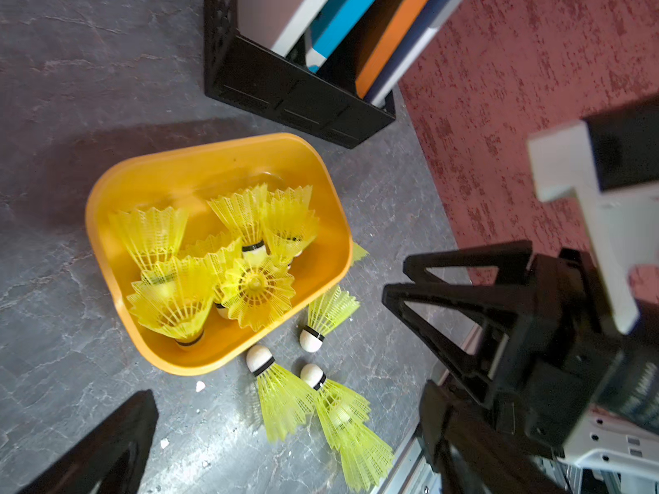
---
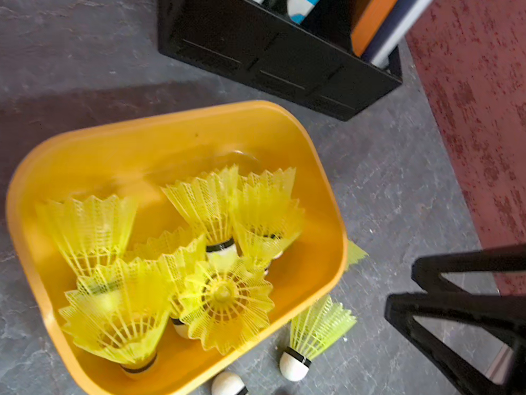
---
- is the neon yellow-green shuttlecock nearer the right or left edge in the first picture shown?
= left
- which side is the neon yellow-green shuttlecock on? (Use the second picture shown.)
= left
